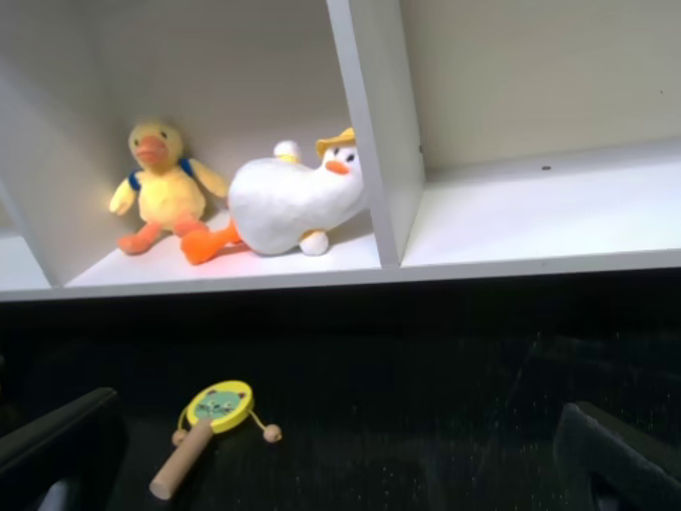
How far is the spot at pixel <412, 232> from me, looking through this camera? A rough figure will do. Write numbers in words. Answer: Fourteen inches
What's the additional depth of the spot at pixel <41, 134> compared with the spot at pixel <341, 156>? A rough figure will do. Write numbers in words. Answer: Three inches
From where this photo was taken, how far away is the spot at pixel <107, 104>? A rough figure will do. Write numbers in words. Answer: Nineteen inches
